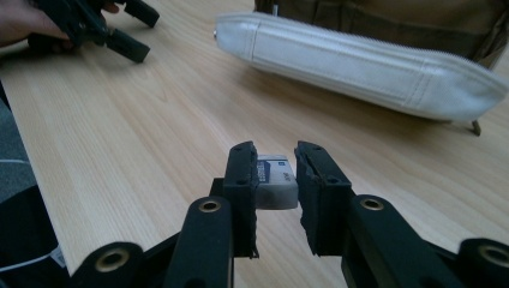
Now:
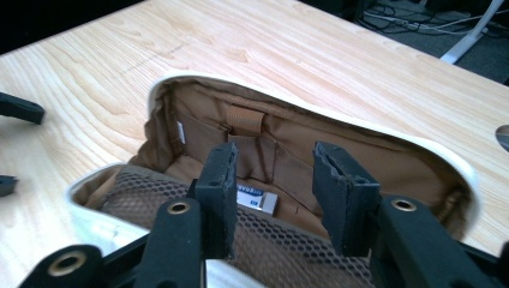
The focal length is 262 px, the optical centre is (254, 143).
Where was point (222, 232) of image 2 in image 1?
on the gripper
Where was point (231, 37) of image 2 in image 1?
out of view
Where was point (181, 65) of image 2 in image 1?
out of view
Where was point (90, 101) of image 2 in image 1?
[188, 16]
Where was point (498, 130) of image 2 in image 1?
out of view
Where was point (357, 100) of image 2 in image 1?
hidden
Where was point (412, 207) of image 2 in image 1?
on the gripper
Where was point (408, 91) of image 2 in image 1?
hidden
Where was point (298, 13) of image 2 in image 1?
out of view
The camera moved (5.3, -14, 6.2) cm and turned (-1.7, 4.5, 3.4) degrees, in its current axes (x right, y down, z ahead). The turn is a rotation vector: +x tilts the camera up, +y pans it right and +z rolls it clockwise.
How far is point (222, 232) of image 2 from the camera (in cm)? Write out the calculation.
Same point in image 1: it moves with the camera, so can't triangulate
Depth: about 7.2 cm
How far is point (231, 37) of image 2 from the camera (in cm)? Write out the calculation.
Same point in image 1: out of view, so can't triangulate
Depth: about 38.0 cm
